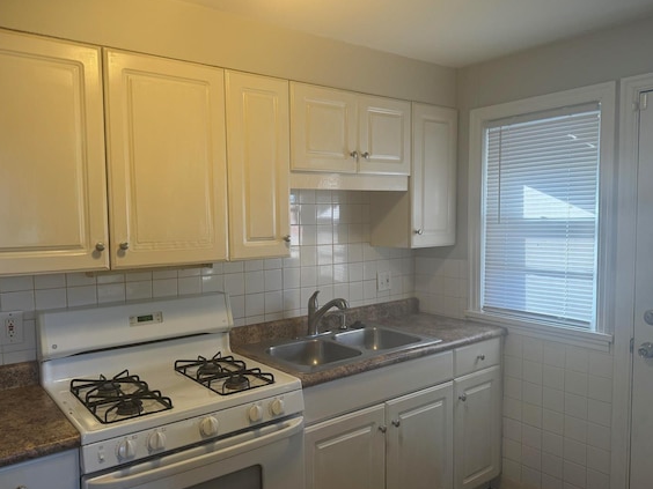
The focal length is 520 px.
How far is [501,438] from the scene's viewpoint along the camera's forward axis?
2816 millimetres

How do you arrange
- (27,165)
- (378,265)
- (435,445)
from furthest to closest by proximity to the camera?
(378,265)
(435,445)
(27,165)

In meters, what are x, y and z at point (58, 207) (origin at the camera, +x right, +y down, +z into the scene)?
(-0.88, -0.12, 1.68)

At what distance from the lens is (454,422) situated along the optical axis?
254 cm

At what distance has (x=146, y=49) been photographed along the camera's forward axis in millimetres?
1838

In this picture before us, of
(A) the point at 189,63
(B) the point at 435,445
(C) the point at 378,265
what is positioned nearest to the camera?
(A) the point at 189,63

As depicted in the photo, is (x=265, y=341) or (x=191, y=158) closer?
(x=191, y=158)

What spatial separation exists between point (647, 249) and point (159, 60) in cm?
212

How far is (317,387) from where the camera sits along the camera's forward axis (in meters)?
2.00

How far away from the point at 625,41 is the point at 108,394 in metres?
2.54

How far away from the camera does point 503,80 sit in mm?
2740

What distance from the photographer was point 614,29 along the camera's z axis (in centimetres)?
233

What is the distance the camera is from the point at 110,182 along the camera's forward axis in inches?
69.8

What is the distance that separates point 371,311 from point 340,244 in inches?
17.3

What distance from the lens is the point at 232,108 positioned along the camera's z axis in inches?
80.4

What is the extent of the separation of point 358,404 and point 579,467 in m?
1.22

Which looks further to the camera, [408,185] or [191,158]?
[408,185]

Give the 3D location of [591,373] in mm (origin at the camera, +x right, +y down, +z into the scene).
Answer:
(1245, 611, 2450)

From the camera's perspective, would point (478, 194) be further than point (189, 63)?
Yes

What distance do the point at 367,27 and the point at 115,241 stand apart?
137 cm

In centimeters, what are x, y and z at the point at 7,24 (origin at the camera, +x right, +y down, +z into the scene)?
(-98, -67, 157)

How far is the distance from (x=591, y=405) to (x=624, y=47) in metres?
1.63

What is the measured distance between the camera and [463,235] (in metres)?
2.95
